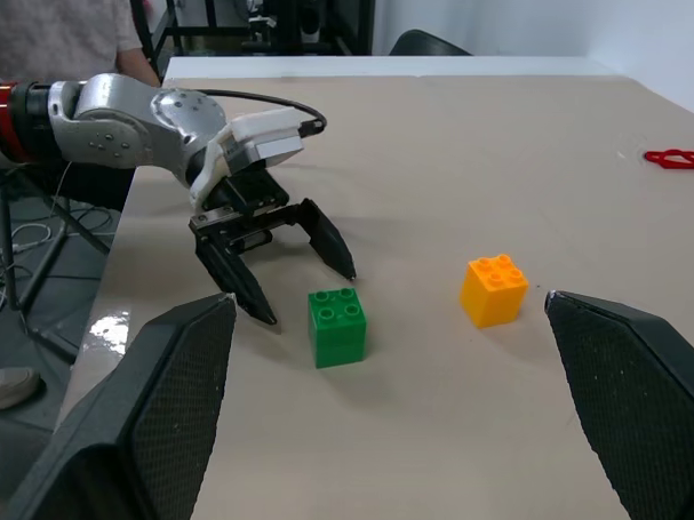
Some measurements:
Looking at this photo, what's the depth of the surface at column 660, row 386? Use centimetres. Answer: about 6.6 cm
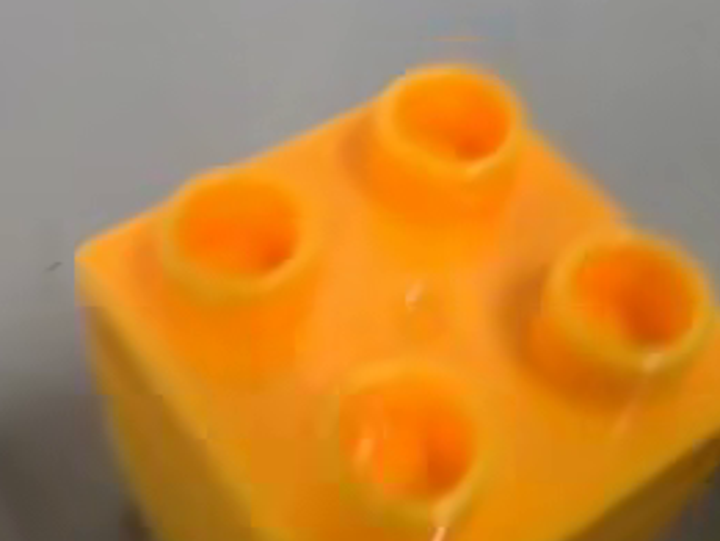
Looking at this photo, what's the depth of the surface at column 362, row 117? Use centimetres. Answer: about 8.4 cm
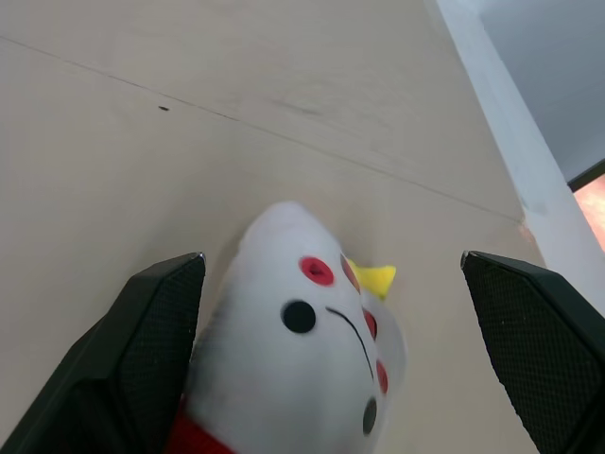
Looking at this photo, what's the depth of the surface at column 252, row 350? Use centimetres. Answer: about 8.3 cm
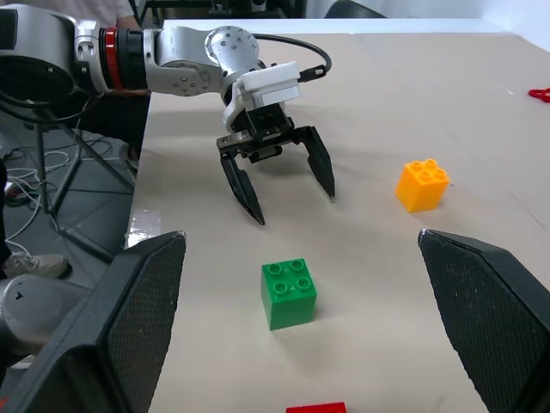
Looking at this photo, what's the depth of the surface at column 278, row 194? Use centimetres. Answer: about 33.5 cm
